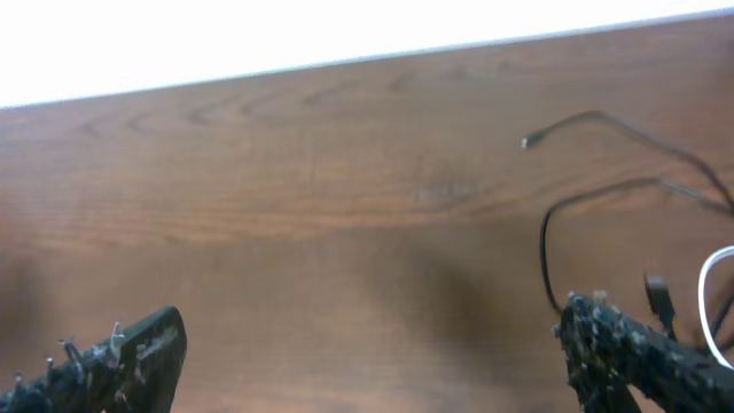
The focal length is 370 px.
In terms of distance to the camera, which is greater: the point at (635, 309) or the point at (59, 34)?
point at (59, 34)
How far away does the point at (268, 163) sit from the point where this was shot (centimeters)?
50.6
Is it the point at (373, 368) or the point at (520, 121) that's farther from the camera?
point at (520, 121)
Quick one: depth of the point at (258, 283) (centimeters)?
39.6
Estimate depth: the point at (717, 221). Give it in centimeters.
36.5
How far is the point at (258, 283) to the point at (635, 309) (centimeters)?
36.0
